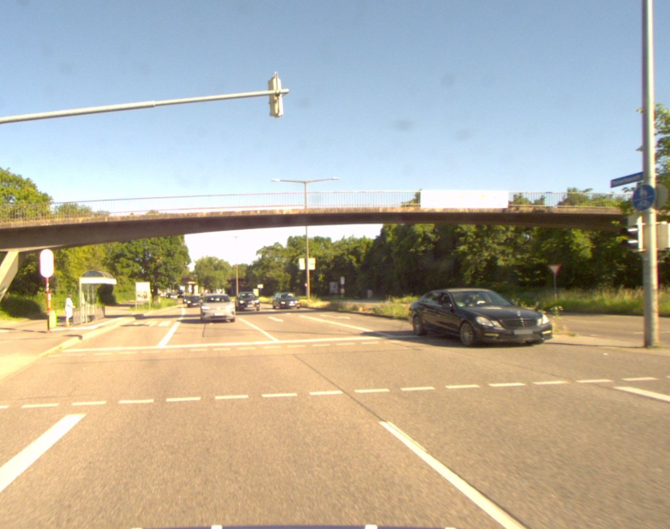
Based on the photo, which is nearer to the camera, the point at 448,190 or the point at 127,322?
the point at 127,322

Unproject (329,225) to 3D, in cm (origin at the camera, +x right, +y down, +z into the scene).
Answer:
(-63, -233, 2883)

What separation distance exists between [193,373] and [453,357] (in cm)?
602

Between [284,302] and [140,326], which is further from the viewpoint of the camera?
[284,302]

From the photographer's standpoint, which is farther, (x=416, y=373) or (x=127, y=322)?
(x=127, y=322)

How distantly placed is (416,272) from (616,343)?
46977mm

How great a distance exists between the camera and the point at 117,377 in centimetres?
854

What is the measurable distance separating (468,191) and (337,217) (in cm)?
726

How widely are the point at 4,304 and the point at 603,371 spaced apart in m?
31.3

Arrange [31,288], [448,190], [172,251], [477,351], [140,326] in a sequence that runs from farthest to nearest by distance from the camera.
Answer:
[172,251]
[31,288]
[448,190]
[140,326]
[477,351]

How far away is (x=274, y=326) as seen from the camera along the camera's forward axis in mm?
21249

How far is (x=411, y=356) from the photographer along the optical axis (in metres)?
11.8

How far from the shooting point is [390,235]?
74137mm

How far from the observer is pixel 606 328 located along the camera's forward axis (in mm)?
18009

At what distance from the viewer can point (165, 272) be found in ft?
173

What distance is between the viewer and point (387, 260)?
74367 mm

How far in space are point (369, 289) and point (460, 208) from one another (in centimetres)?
4983

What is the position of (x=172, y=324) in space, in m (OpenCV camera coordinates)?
(-9.02, 3.28, 23.74)

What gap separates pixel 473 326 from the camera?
12.9 meters

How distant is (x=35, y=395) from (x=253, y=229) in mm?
20877

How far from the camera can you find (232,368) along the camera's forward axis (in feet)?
32.2

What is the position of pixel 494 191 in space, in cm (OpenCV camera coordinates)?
(826, -395, 2908)

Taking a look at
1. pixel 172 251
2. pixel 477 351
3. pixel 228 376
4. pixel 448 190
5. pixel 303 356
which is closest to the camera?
pixel 228 376
